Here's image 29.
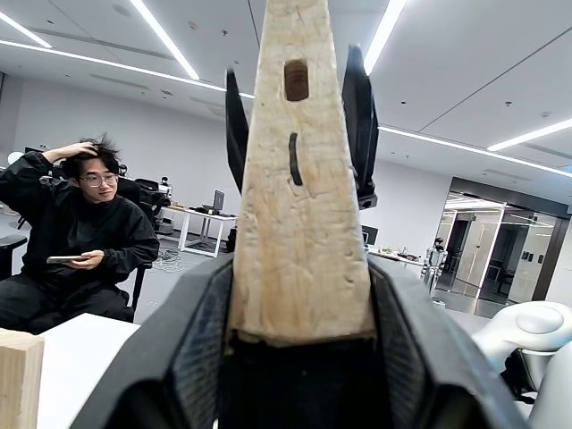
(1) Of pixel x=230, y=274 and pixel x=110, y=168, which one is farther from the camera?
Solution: pixel x=110, y=168
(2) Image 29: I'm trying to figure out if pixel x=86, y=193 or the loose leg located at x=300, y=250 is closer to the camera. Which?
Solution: loose leg located at x=300, y=250
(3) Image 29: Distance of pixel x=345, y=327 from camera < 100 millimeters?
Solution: yep
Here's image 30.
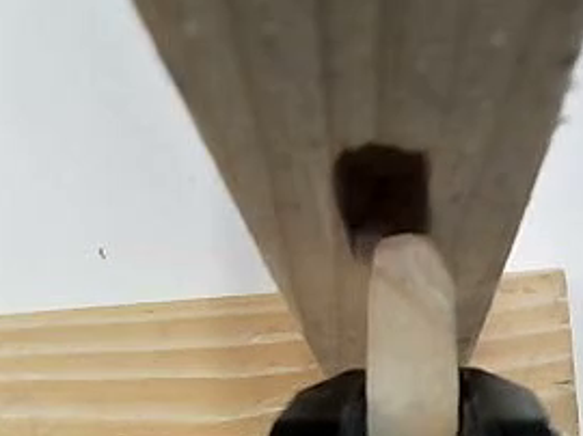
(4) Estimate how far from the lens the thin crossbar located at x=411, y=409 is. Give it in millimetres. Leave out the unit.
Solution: 72
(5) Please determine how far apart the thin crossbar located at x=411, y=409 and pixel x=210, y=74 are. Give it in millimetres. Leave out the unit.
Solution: 41
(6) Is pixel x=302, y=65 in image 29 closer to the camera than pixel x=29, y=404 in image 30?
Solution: yep
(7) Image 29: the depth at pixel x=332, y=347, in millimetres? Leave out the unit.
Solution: 71
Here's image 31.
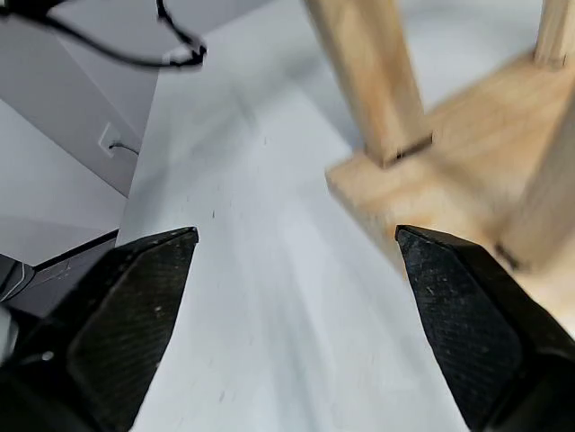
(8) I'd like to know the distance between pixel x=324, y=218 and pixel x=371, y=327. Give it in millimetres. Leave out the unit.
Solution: 84
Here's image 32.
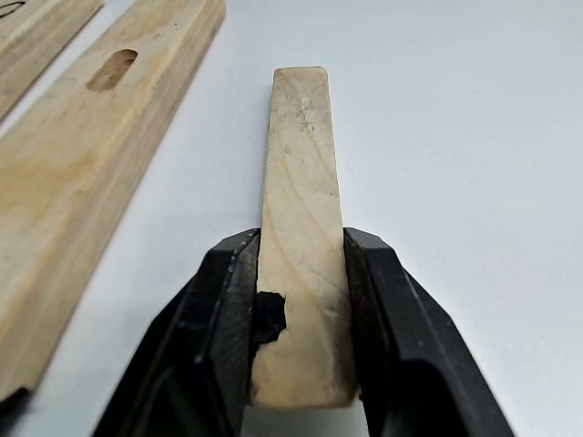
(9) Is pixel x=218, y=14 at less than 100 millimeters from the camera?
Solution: nope
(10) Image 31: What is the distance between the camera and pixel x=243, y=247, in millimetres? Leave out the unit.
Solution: 208
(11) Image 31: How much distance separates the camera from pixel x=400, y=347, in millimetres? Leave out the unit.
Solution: 133
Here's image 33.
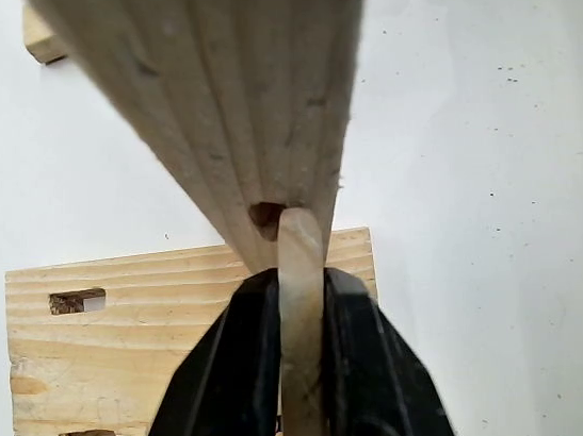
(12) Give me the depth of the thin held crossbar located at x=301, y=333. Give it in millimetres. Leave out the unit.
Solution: 77
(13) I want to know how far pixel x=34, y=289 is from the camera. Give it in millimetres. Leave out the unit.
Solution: 170
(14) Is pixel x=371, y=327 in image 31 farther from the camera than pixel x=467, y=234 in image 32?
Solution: yep
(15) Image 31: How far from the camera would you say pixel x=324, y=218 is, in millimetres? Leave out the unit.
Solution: 201
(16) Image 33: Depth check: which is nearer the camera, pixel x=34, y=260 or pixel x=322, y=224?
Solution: pixel x=322, y=224
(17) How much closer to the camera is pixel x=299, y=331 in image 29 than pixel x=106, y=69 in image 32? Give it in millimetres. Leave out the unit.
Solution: 69
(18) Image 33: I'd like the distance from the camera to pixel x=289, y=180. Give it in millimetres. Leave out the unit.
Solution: 75
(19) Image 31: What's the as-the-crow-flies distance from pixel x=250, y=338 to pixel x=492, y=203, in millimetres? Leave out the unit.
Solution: 154
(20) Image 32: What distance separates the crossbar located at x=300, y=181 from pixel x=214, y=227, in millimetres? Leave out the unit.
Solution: 40
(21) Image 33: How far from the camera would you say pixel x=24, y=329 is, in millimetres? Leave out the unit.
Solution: 165
